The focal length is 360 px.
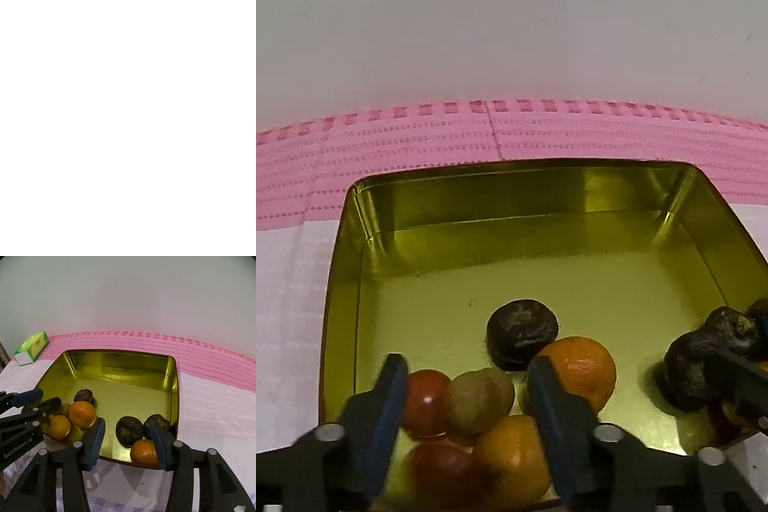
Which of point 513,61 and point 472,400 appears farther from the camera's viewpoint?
point 513,61

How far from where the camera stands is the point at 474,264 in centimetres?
21.9

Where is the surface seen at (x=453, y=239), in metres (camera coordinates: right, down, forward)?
(-0.038, -0.010, 0.230)

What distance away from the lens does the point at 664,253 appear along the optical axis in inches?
9.34

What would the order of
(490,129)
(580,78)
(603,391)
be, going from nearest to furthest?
(603,391)
(490,129)
(580,78)

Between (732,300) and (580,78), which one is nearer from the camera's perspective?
(732,300)

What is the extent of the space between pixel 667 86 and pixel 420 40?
11.04 inches

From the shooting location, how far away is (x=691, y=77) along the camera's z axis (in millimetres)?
355

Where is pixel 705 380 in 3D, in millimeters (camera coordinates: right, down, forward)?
(93, 56, 144)

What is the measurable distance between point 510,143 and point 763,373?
264 mm

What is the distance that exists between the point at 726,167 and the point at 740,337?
22.7 cm

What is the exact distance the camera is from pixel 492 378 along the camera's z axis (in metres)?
0.14

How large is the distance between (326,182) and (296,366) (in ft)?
0.52

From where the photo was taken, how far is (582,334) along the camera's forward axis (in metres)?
0.20

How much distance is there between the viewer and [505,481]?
0.382ft

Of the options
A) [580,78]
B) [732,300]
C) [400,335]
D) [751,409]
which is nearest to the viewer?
[751,409]

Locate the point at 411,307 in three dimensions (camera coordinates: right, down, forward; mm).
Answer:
(-57, 29, 197)

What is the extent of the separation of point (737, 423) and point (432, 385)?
162 millimetres

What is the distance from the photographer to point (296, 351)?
16.9 cm

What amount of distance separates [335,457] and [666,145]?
0.37 metres

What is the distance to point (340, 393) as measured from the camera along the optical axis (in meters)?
0.13

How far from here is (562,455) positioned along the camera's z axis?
0.07 m

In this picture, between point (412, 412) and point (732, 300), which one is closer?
point (412, 412)
